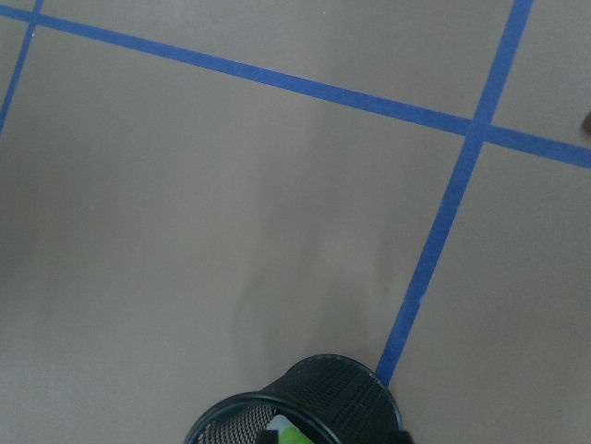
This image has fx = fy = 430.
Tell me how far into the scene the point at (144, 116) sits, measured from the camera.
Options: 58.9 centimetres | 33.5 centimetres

33.5 centimetres

